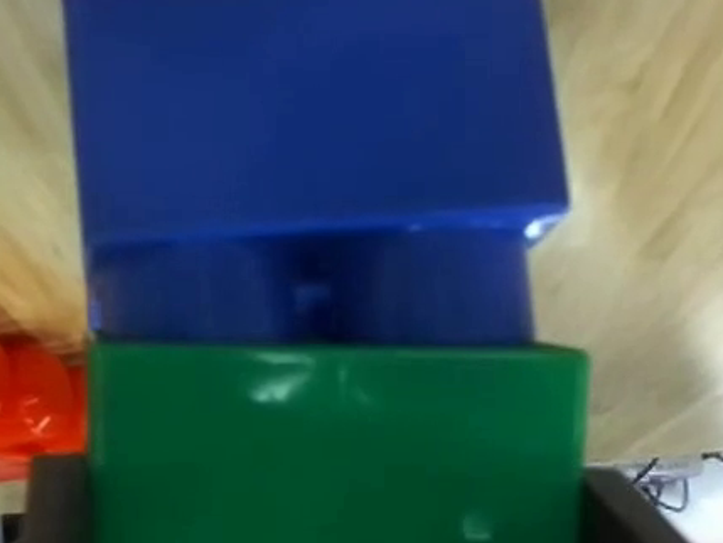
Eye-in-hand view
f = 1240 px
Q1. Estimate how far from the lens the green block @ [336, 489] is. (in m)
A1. around 0.149 m

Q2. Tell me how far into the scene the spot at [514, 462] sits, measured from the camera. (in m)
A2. around 0.155 m

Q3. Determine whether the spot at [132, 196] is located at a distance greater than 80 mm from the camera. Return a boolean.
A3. true

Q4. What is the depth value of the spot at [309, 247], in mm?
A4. around 165 mm

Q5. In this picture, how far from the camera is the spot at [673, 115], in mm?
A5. around 240 mm

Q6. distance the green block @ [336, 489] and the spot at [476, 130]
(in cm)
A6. around 5.0 cm

